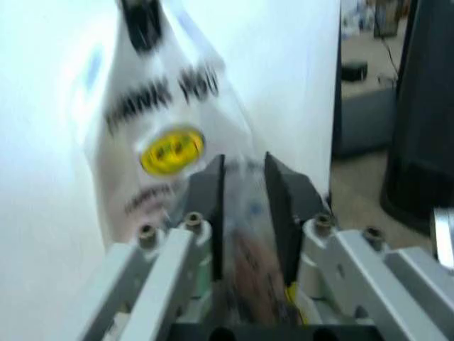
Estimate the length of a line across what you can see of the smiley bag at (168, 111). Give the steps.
Real size ≈ 26.3 cm
Opposite edges: (89, 127), (235, 99)
Size in the image = √((235 - 89)² + (127 - 99)²) = 149 px
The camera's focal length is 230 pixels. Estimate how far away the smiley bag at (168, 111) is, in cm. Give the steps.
Depth = focal length × real size / size in the image = 230 × 26.3 / 149 = 40.6 cm
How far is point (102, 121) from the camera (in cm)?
33.8
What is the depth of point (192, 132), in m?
0.43
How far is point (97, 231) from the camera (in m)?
0.44
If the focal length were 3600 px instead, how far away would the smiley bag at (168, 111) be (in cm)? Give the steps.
Depth = focal length × real size / size in the image = 3600 × 26.3 / 149 = 635.4 cm
